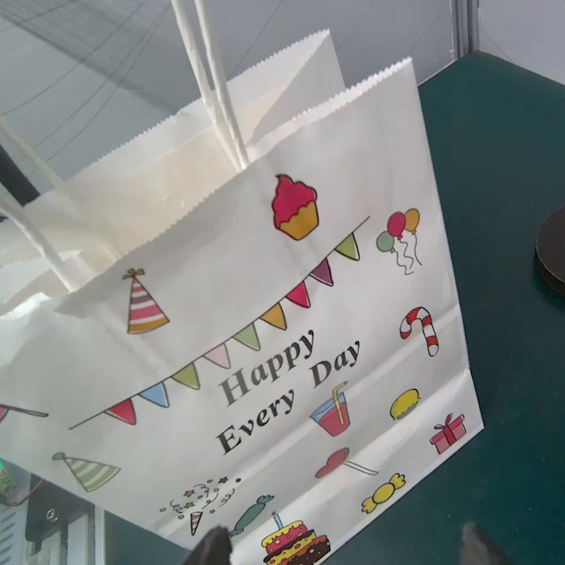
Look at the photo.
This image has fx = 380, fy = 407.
**Question:** Is the bag at (251, 354) right of the gripper or left of it?
**Answer:** With respect to the fingers, the bag at (251, 354) is located on the left.

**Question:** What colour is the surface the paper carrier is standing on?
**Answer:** The surface is dark green.

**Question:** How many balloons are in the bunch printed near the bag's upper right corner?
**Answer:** Three

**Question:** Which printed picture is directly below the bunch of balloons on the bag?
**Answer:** The candy cane

**Question:** depth from camera for the bag at (251, 354)
**Answer:** In camera coordinates, the bag at (251, 354) has a depth of 182 millimeters.

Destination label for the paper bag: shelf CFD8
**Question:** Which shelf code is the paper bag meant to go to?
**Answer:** CFD8

